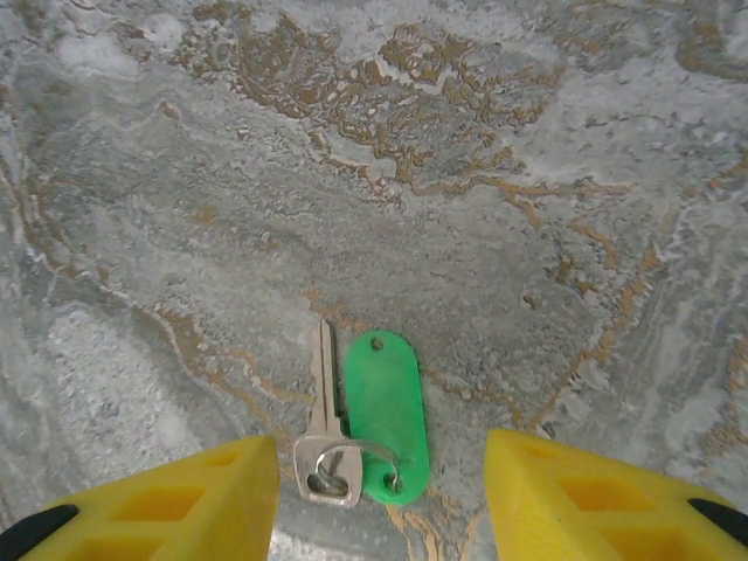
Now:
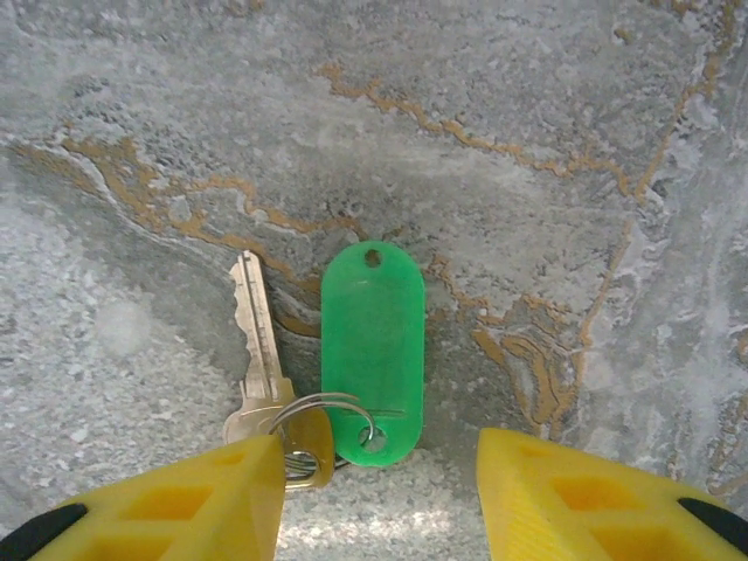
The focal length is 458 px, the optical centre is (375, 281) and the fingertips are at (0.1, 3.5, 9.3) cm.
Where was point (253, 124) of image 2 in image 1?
[260, 320]
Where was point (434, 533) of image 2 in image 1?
out of view
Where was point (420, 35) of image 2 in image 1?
[373, 279]
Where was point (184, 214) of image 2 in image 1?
[213, 368]
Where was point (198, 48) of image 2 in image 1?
[236, 266]
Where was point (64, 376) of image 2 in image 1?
[137, 450]
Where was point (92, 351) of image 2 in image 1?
[153, 439]
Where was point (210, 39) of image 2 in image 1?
[244, 262]
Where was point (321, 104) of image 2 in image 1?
[303, 315]
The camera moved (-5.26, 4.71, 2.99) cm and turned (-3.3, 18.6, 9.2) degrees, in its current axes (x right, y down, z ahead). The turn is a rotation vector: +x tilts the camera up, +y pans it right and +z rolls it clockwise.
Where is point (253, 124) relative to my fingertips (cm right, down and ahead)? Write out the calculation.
Same point in image 1: (260, 320)
Lens distortion: small
Corrected for the turn = (260, 320) rotated by (3.3, -18.6, -9.2) degrees = (90, 331)
Parallax in y = 331 - 124 = 207 px
Pixels from centre = 331 - 281 = 50 px
Depth = (focal length * move down - pixels from centre * move ahead) / parallax = (458 * 4.71 - 50 * 2.99) / 207 = (2157.18 - 149.5) / 207 = 2007.68 / 207 = 9.7 cm
Right of the camera = (x - centre x) * depth / focal length = (253 - 375) * 9.7 / 458 = -2.6 cm
Down from the camera = (y - centre y) * depth / focal length = (124 - 281) * 9.7 / 458 = -3.3 cm
From the fingertips = (right, down, depth) - fingertips = (-2.6, -3.3, 9.7) - (0.1, 3.5, 9.3) = (-2.7, -6.8, 0.4) cm
Between the fingers? no
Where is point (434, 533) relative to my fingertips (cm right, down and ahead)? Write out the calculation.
Same point in image 1: out of view, so can't triangulate
Depth: about 10.6 cm
Right of the camera = (x - centre x) * depth / focal length = (434 - 375) * 10.6 / 458 = 1.4 cm
Down from the camera = (y - centre y) * depth / focal length = (533 - 281) * 10.6 / 458 = 5.8 cm
From the fingertips = (right, down, depth) - fingertips = (1.4, 5.8, 10.6) - (0.1, 3.5, 9.3) = (1.3, 2.3, 1.3) cm
Between the fingers? no
